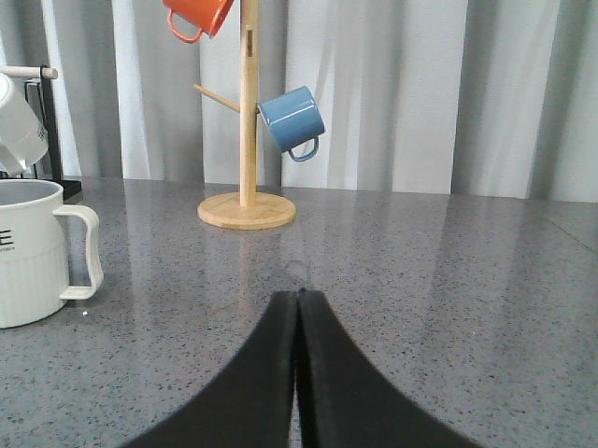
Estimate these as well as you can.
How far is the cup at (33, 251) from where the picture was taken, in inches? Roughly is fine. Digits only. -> 14
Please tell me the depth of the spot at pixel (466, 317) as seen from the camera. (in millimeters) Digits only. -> 394
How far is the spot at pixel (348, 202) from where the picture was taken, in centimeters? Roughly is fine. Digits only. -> 70
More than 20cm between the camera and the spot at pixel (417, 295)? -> yes
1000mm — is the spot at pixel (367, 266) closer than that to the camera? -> yes
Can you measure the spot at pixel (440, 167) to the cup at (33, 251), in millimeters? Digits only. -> 596
